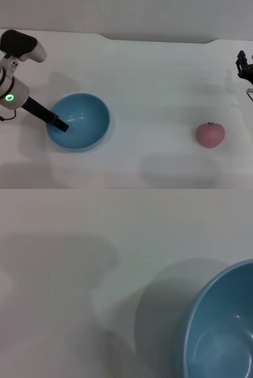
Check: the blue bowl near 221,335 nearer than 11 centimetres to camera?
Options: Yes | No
No

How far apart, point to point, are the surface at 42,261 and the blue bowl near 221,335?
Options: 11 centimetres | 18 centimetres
18 centimetres

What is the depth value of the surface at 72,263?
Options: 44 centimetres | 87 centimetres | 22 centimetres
22 centimetres

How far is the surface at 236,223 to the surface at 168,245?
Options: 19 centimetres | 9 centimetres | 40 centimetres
9 centimetres

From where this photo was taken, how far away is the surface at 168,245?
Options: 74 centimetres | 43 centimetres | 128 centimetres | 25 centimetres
25 centimetres

